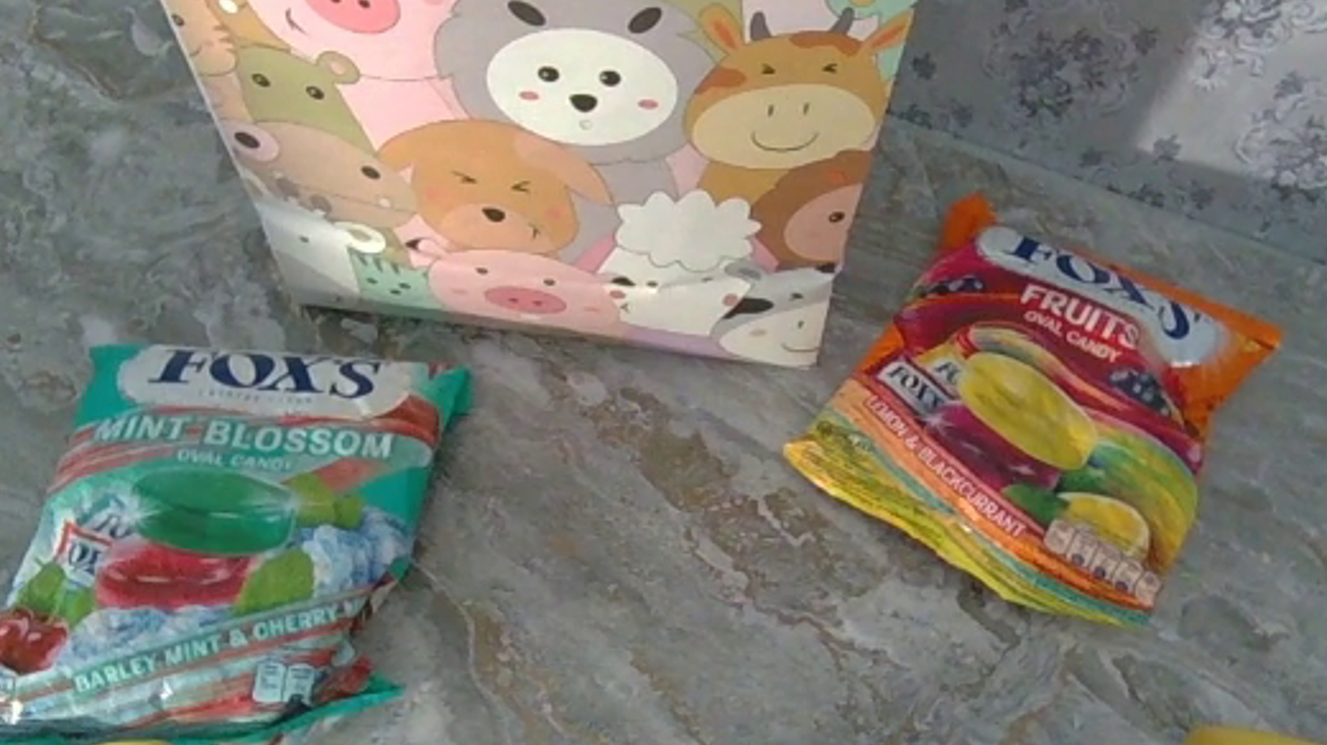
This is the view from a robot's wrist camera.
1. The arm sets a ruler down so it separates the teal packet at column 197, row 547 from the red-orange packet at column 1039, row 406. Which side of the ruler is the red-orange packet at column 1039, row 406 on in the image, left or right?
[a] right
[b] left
[a] right
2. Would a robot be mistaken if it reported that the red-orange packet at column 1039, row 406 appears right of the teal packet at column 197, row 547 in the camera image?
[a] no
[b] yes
[a] no
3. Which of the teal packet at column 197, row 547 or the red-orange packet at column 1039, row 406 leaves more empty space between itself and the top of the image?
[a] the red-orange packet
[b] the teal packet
[b] the teal packet
